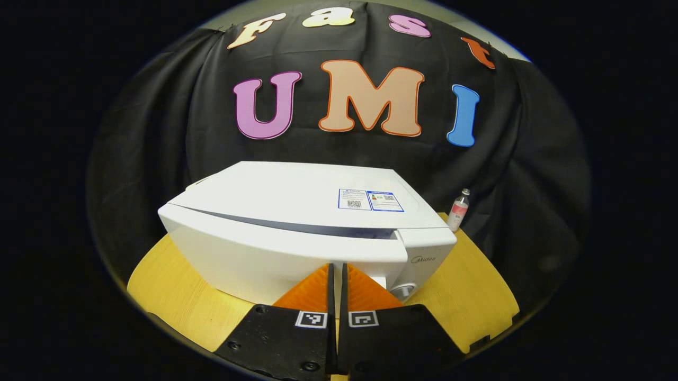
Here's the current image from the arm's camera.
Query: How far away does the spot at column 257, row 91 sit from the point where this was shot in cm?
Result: ~49.1 cm.
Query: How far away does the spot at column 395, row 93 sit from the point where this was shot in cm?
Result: ~43.8 cm.
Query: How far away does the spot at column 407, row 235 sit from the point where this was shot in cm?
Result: ~15.3 cm.
